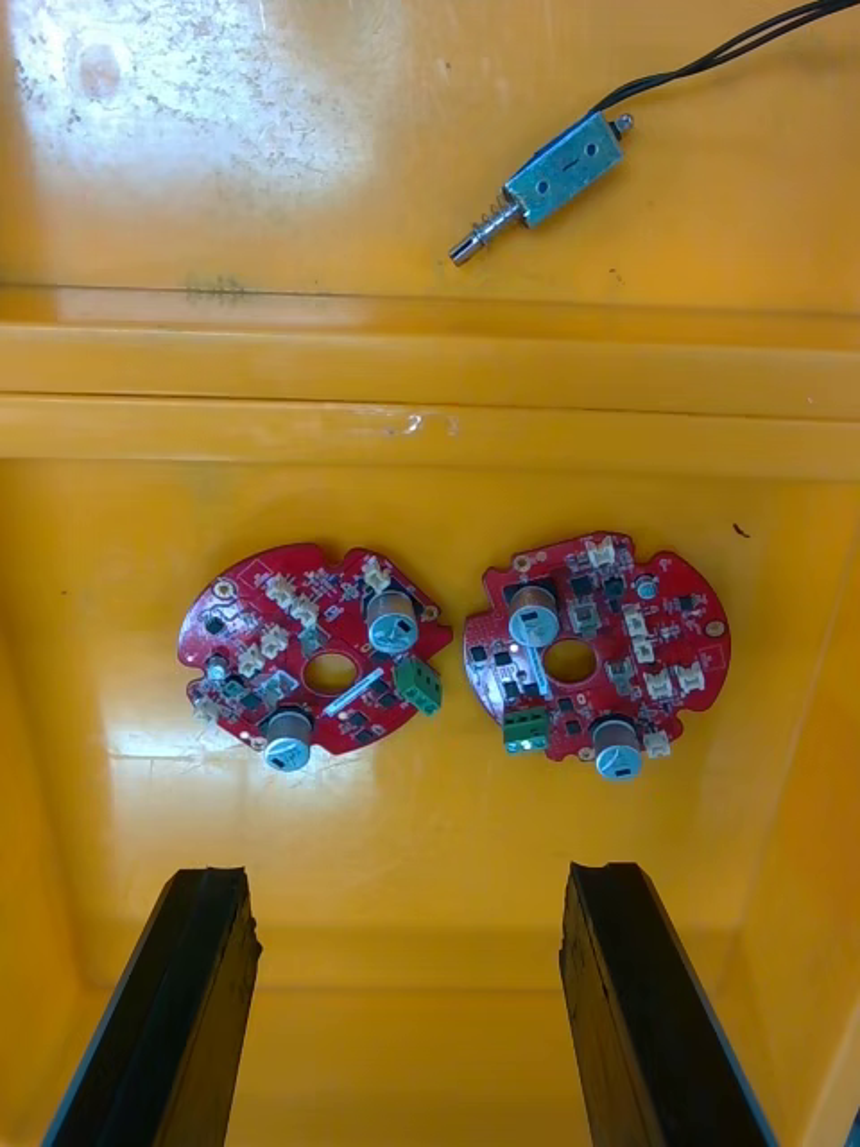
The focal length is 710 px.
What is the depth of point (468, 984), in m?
0.331
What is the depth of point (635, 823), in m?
0.292
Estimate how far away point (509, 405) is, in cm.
16.0
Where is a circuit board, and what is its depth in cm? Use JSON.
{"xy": [658, 638], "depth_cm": 24.0}
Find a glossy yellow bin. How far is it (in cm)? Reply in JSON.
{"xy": [219, 284], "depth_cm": 21.0}
